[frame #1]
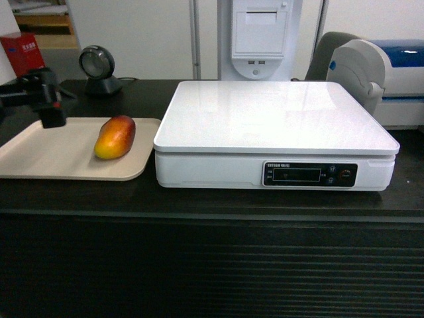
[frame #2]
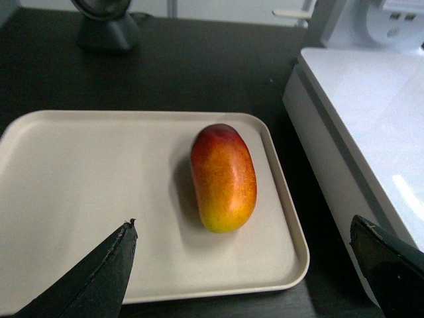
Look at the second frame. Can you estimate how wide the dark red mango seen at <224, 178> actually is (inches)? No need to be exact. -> About 2 inches.
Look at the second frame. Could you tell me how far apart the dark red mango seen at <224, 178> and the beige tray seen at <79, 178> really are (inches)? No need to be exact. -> About 6 inches.
